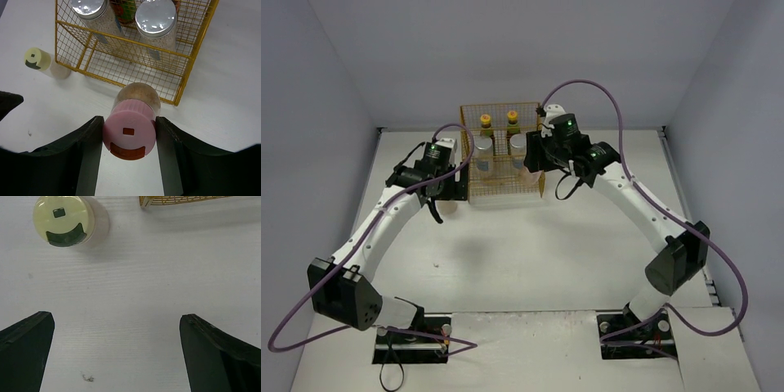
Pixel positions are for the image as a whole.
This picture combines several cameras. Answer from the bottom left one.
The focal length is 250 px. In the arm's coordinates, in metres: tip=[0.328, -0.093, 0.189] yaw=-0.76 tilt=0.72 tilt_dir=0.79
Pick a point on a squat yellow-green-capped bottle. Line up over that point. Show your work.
Squat yellow-green-capped bottle: pixel (64, 218)
Where the gripper would land: (118, 281)
Gap right in the image: about -0.042 m
Gap up in the image: about 0.065 m
Image right, in the arm's axes = (cos(yaw), sin(yaw)) = (cos(-0.76), sin(-0.76)) = (0.725, -0.689)
Image up, in the arm's axes = (-sin(yaw), cos(yaw)) = (0.689, 0.725)
Move = gap right * image right + gap up * image up = -0.042 * (0.725, -0.689) + 0.065 * (0.689, 0.725) = (0.014, 0.076) m
Target = tip + move = (0.328, -0.093) + (0.014, 0.076) = (0.342, -0.017) m
Length of the move = sqrt(0.014^2 + 0.076^2) = 0.077 m
Already lined up (within 0.02 m)? 0.077 >= 0.02, so no
